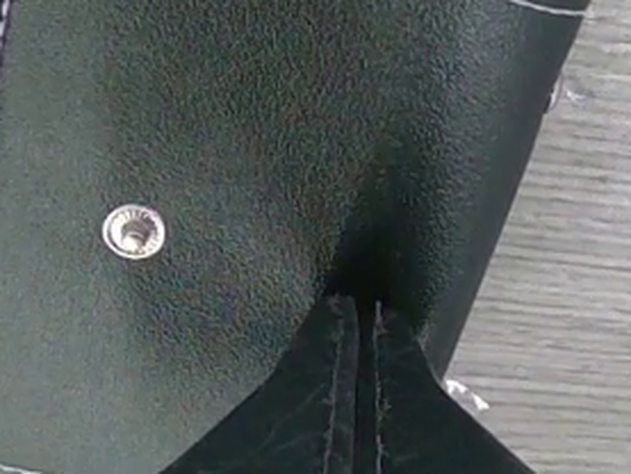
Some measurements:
Prompt: Depth of pixel column 274, row 420 from the viewer (millimeters)?
Response: 99 mm

Prompt: Depth of pixel column 160, row 429 from the viewer (millimeters)?
Response: 155 mm

Prompt: Depth of pixel column 153, row 80 from the viewer (millimeters)?
Response: 130 mm

Prompt: Depth of pixel column 26, row 320 from the viewer (millimeters)?
Response: 147 mm

